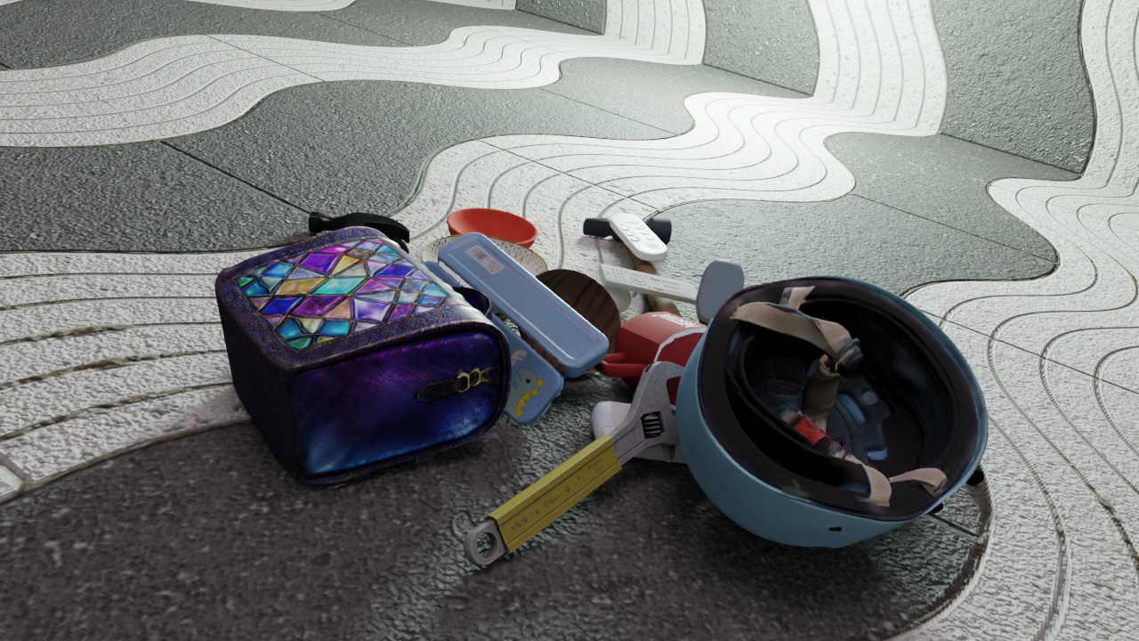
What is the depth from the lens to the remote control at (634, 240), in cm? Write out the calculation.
Edges: (614, 214), (661, 260)
Physical size across the view ≈ 9.0 cm
Apparent size = √((661 - 614)² + (260 - 214)²) = 66 px
Focal length ≈ 820 px
Depth = focal length × physical size / apparent size = 820 × 9.0 / 66 = 111.8 cm
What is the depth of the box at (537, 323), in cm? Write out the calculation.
Edges: (437, 250), (562, 387)
Physical size across the view ≈ 18.2 cm
Apparent size = √((562 - 437)² + (387 - 250)²) = 185 px
Depth = focal length × physical size / apparent size = 820 × 18.2 / 185 = 80.7 cm
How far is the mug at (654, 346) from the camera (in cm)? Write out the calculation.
Edges: (595, 368), (675, 402)
Physical size across the view ≈ 8.5 cm
Apparent size = √((675 - 595)² + (402 - 368)²) = 87 px
Depth = focal length × physical size / apparent size = 820 × 8.5 / 87 = 80.1 cm
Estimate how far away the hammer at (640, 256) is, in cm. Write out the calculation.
Edges: (650, 218), (650, 309)
Physical size across the view ≈ 12.2 cm
Apparent size = 309 - 218 = 91 px
Depth = focal length × physical size / apparent size = 820 × 12.2 / 91 = 109.9 cm
